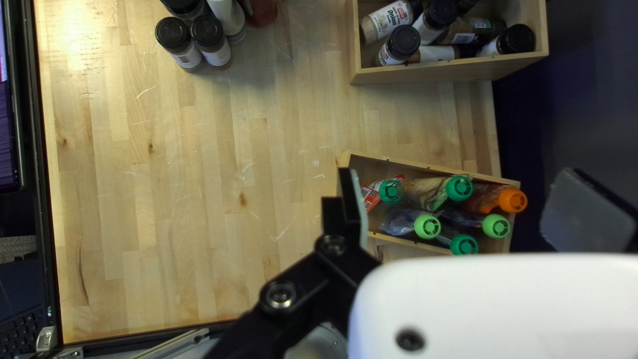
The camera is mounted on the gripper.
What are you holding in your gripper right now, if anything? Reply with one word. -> Nothing
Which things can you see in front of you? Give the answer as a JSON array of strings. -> ["wooden table", "wooden boxes", "bottles with dark caps", "bottles with green caps", "bottle with orange cap"]
Distance of the point at (494,62) from the lens? A rough figure will do. -> about 0.52 m
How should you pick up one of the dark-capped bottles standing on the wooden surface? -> Grip it gently around the cap.
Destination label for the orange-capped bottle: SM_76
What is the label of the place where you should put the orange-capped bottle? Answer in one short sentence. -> The orange-capped bottle should go to SM_76.
